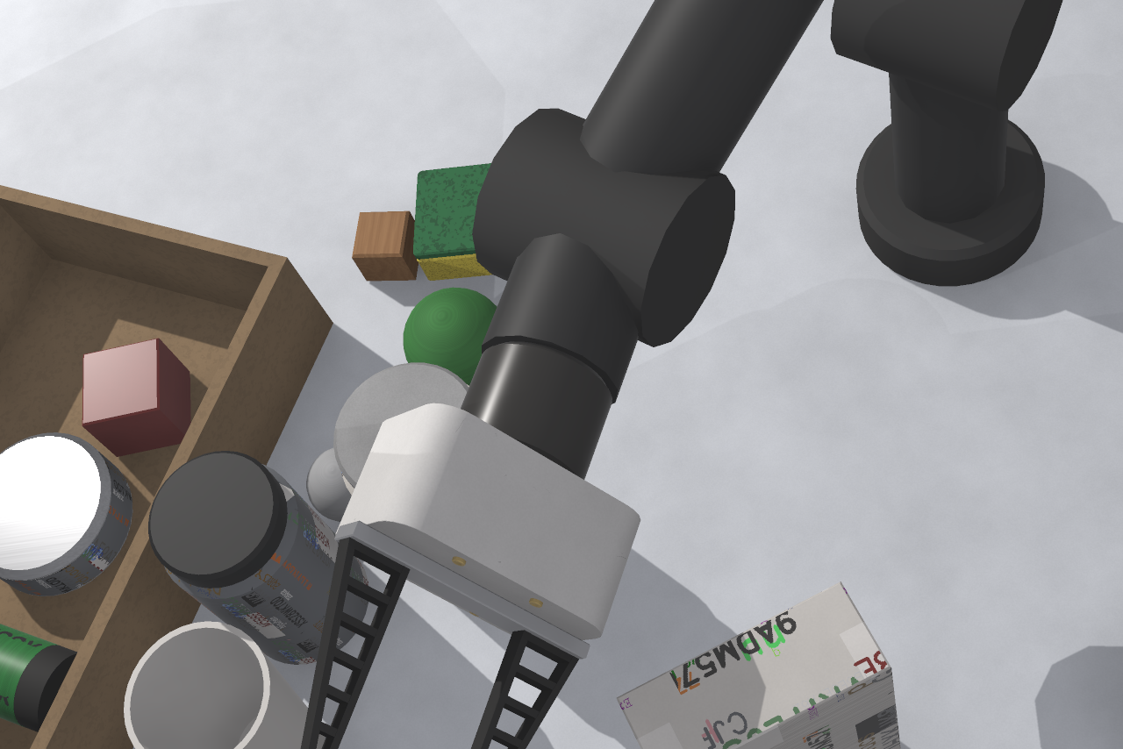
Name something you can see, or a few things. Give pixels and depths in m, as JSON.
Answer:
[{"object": "cube", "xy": [385, 246], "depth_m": 0.920}, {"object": "can", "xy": [60, 514], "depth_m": 0.878}]

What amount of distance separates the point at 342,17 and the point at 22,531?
37.8 centimetres

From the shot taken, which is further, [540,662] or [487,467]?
[540,662]

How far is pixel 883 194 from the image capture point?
2.831ft

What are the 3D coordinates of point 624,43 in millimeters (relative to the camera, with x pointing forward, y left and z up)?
(985, -37, 197)

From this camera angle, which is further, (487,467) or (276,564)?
(276,564)

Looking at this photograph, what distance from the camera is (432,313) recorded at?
863 mm

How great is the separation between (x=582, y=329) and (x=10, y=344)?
491mm

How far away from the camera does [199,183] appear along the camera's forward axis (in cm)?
100.5

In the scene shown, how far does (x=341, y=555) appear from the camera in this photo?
57.7cm

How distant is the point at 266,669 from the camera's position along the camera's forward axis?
0.741m

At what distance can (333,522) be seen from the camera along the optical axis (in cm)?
88.5

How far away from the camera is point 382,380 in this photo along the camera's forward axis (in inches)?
30.69

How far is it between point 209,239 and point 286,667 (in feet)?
0.762

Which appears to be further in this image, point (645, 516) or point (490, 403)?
point (645, 516)

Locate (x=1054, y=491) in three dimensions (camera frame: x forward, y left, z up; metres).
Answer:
(0.810, -0.241, -0.057)

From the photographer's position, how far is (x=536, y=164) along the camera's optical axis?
644 mm

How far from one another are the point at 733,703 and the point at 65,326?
53.8 cm
